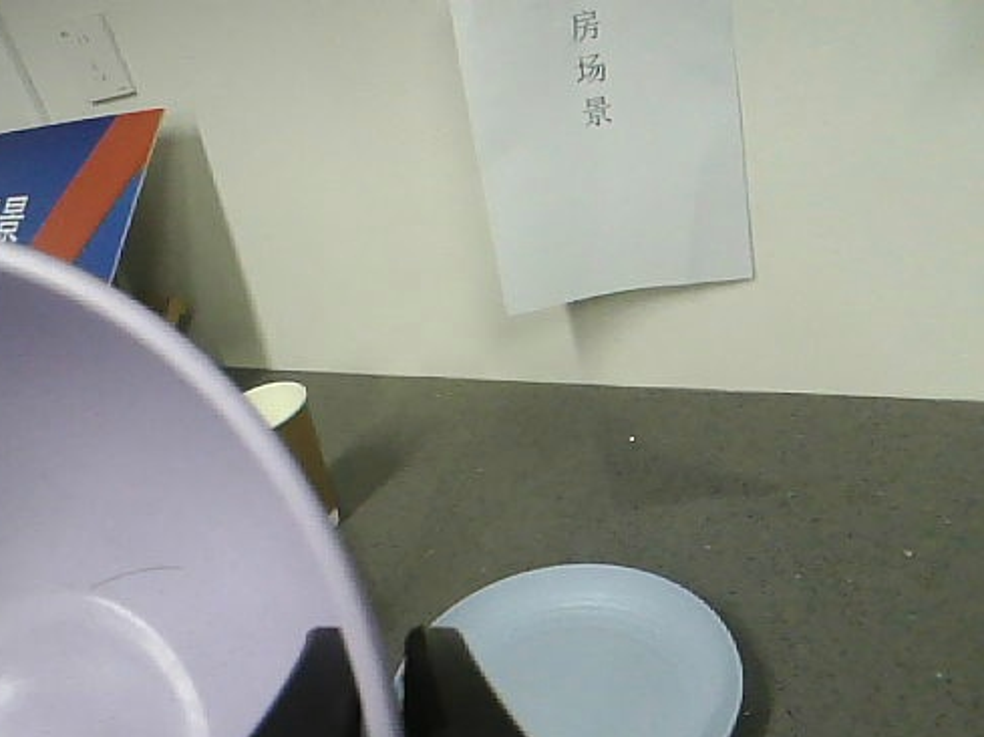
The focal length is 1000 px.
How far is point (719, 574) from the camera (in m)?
0.70
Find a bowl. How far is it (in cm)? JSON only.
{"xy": [7, 667], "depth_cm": 17.2}
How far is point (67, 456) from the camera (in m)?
0.16
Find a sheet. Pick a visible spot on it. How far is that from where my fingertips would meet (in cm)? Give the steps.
Where the fingertips would meet: at (381, 697), depth ~ 12.0 cm
Sheet: at (600, 150), depth ~ 80.4 cm
Forward = object depth - fingertip depth = 80.4 - 12.0 = 68.4 cm
Right of the fingertips ~ 17.5 cm
Down from the fingertips ~ -26.6 cm
Straight-line distance = sqrt(forward**2 + right**2 + down**2) = sqrt(68.4**2 + 17.5**2 + (-26.6)**2) = 75.4 cm
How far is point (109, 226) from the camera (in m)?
1.05
